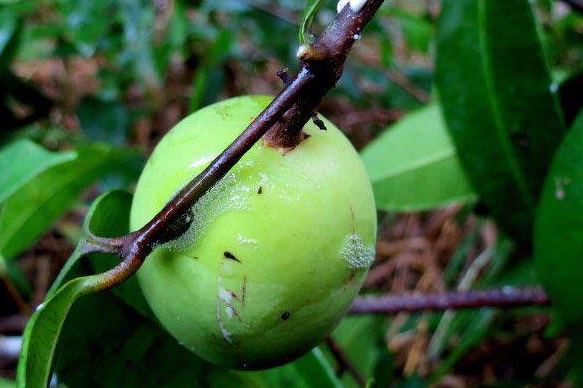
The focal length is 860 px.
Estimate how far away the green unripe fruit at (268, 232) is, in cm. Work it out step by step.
Opposite edges: (252, 95), (252, 370)
Real size ≈ 5.5 cm
Size in the image = 370 − 95 = 275 px
Distance = focal length × real size / size in the image = 860 × 5.5 / 275 = 17.2 cm
